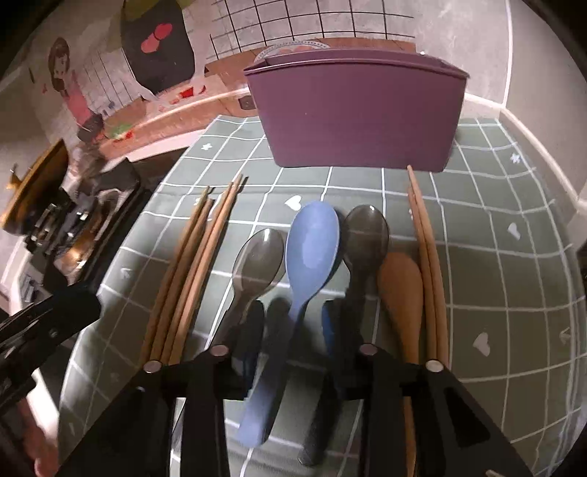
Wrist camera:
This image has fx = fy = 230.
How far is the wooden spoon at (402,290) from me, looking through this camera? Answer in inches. around 4.7 in
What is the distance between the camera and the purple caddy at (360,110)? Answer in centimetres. around 15.1 cm
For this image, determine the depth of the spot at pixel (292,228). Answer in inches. around 5.9 in
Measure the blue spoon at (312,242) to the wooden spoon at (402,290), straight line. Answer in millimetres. around 63 mm
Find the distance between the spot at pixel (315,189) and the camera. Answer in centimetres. around 18.9 cm
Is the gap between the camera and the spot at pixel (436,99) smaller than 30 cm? yep
